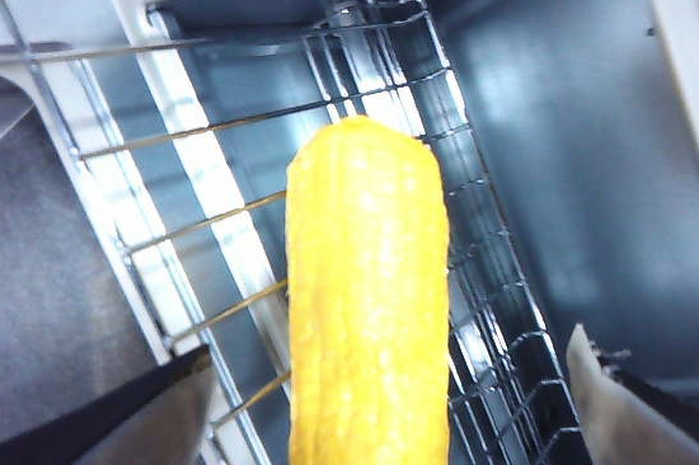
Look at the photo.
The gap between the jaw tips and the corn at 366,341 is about 21mm.
